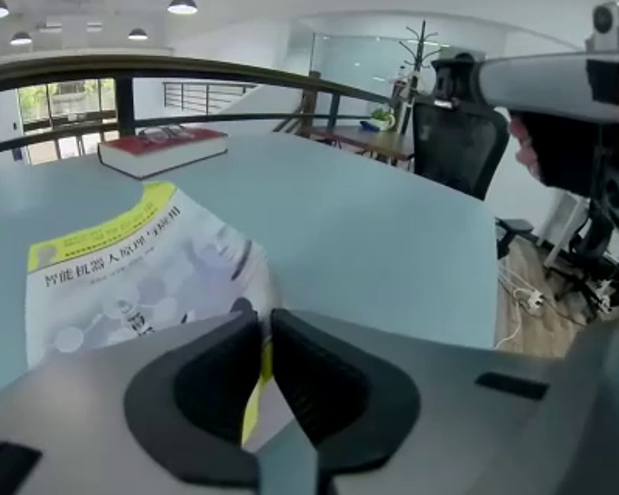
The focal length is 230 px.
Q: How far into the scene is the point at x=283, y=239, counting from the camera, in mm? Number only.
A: 295
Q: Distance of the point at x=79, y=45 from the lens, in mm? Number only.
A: 2306
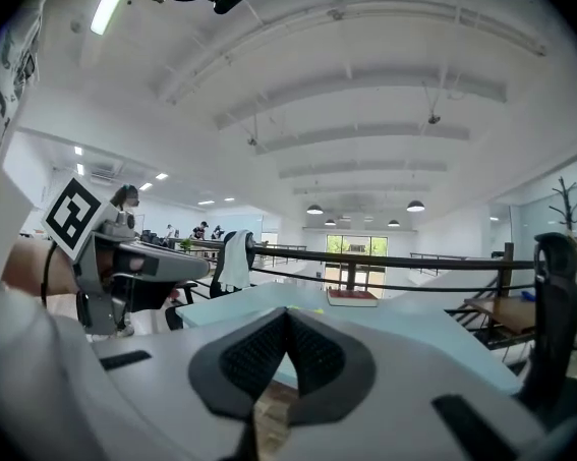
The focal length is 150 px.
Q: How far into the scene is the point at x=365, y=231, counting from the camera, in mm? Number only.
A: 5897
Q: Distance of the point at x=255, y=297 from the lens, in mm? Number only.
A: 839
